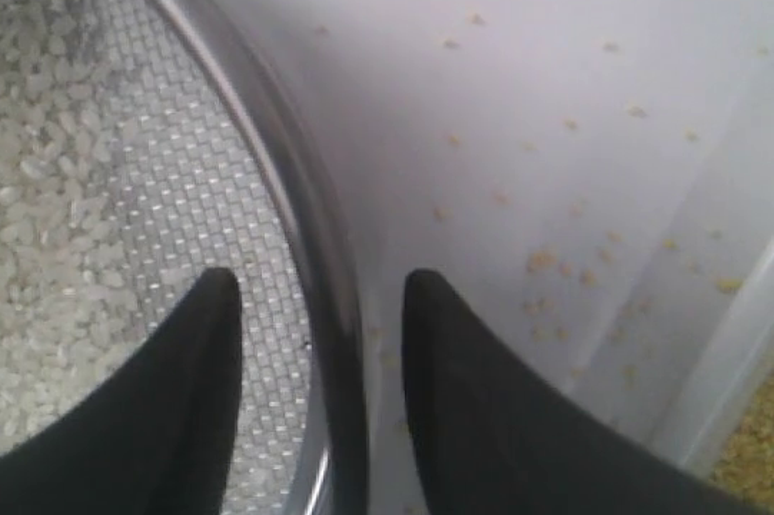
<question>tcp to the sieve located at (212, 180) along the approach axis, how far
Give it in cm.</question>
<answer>2.6 cm</answer>
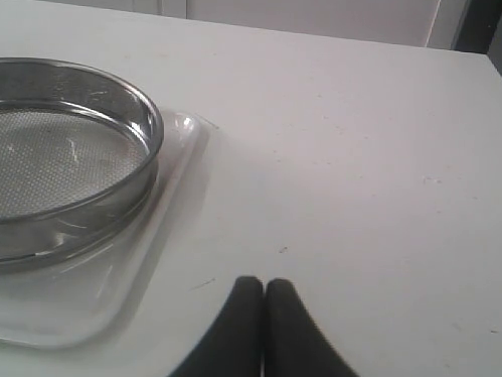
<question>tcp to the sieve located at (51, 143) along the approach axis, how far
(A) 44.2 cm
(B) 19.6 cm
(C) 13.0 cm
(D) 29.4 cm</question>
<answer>(D)</answer>
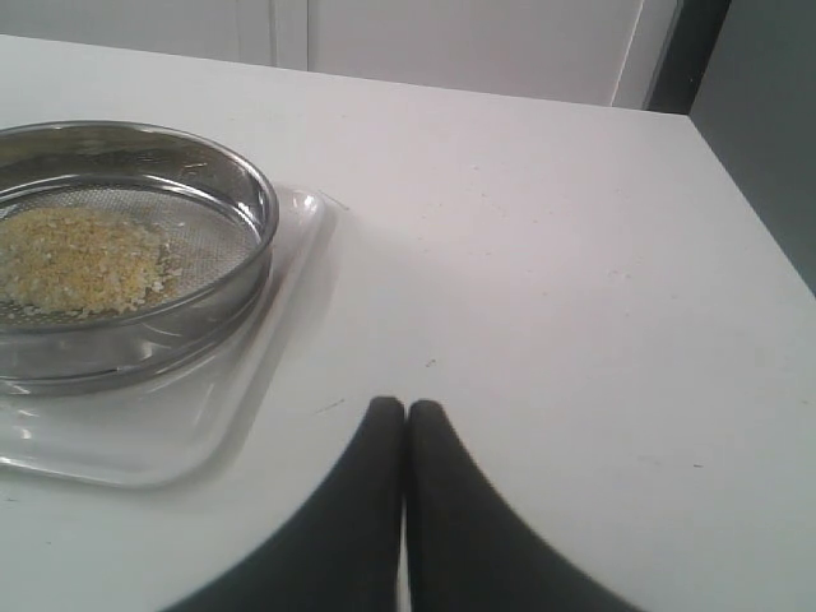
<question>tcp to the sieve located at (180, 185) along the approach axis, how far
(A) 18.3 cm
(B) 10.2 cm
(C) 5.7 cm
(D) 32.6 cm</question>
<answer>(D)</answer>
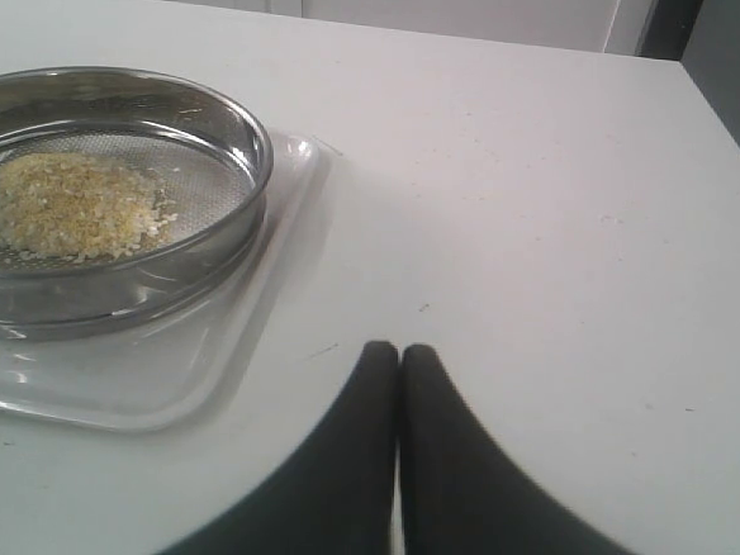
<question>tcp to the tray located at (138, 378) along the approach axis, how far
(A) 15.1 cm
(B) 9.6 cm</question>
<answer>(A)</answer>
